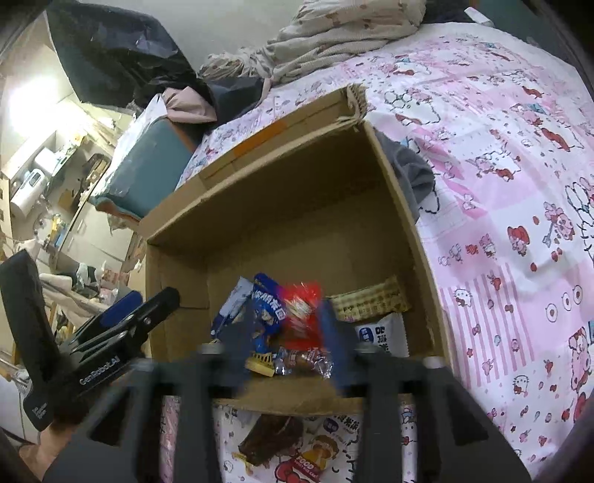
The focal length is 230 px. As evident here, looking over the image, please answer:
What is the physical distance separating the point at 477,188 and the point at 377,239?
0.140m

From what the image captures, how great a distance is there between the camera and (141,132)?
0.677m

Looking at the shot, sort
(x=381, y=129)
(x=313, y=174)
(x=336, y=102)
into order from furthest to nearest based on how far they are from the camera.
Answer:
(x=381, y=129)
(x=336, y=102)
(x=313, y=174)

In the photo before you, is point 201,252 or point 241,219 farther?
point 201,252

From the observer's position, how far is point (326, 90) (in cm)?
47.2

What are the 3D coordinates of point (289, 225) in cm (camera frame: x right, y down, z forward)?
(0.2, -2.5, 27.0)

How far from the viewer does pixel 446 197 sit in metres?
0.207

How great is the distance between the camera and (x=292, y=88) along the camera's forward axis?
64.8 centimetres

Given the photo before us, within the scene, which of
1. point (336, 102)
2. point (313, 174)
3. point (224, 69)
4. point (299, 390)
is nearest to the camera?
point (299, 390)

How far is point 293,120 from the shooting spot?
0.999ft

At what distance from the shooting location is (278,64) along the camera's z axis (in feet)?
2.398

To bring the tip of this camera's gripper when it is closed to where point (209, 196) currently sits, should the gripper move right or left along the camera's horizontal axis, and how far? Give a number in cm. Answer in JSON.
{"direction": "left", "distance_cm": 7.3}

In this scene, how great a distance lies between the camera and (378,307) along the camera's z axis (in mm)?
191

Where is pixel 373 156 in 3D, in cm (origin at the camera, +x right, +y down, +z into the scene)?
(7.0, -7.4, 16.9)

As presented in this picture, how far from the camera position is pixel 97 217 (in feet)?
6.407

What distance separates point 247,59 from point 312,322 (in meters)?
1.236

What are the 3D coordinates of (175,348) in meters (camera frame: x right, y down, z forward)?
(-0.140, 0.126, 0.242)

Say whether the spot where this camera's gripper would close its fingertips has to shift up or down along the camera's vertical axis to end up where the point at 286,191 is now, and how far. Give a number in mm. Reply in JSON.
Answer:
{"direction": "up", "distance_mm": 89}

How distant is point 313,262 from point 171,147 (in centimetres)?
73.4

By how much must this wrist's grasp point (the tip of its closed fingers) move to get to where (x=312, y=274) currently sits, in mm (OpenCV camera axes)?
(26, -8, 115)

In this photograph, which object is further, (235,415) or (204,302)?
(204,302)

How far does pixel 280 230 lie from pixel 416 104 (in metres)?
0.317

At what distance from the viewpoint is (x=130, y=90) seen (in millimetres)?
754

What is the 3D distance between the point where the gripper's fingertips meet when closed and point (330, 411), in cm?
7.2

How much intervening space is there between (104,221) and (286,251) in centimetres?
279.0

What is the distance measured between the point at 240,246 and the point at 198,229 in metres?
0.069

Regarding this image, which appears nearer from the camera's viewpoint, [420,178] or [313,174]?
[313,174]
